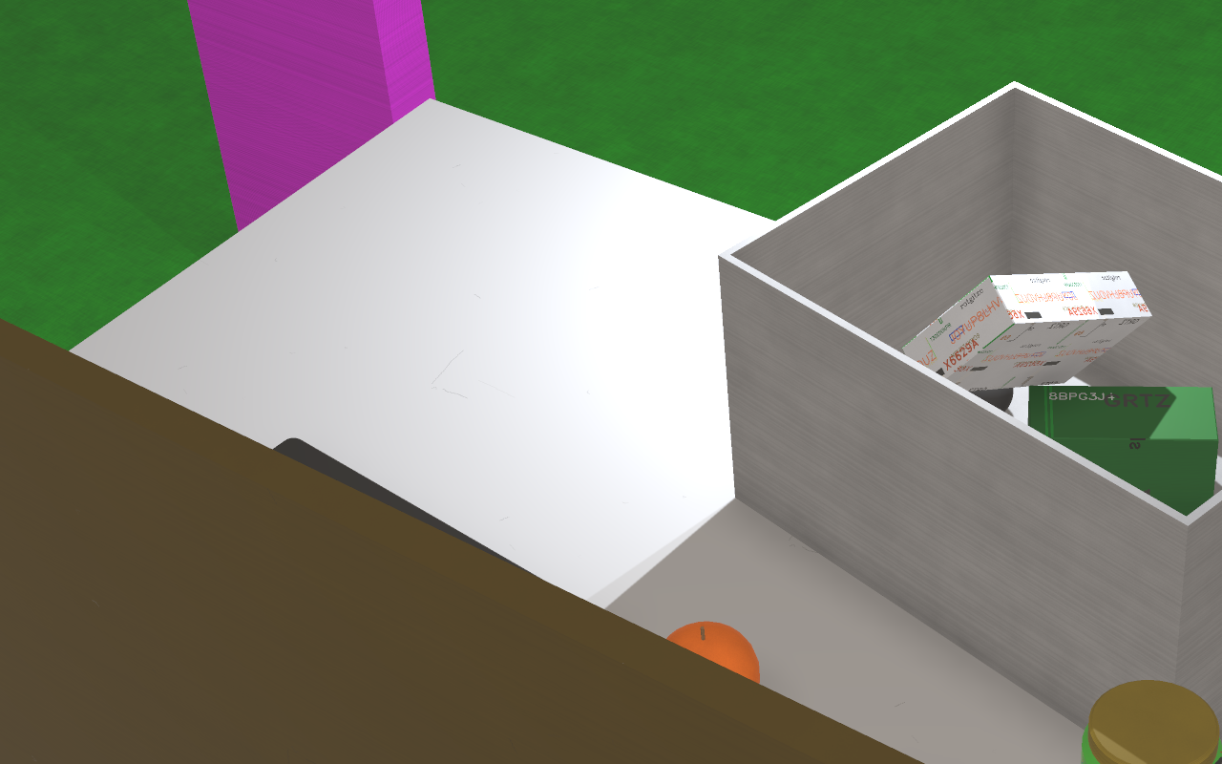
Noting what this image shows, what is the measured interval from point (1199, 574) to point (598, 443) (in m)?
0.551

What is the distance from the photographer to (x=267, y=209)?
311.4 centimetres

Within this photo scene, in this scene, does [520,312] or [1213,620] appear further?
[520,312]

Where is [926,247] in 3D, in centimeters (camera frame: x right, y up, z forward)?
(23.5, 10.0, 178.4)

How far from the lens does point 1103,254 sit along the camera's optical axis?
5.842 ft

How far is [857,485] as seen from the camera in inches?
64.32

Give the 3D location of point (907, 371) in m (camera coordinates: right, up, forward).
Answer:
(0.189, 0.007, 1.526)

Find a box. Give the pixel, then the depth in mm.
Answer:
[1029,328], 1598 mm

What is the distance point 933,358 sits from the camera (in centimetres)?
162.5

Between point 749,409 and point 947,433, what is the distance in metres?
0.208

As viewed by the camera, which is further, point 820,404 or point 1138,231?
point 1138,231

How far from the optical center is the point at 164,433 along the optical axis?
3.485ft

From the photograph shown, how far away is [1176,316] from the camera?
1750mm

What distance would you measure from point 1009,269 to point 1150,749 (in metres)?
0.598

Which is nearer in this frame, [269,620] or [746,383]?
[269,620]

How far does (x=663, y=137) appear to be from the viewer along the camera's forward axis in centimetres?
349.1

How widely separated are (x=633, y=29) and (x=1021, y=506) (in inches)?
92.27

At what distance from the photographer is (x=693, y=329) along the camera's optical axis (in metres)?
1.935
